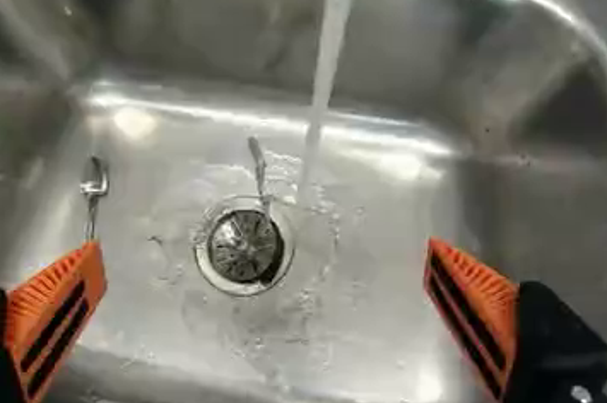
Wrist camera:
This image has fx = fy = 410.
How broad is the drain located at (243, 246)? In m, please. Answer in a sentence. To grasp the drain located at (243, 246), the gripper must open about 0.109 meters.
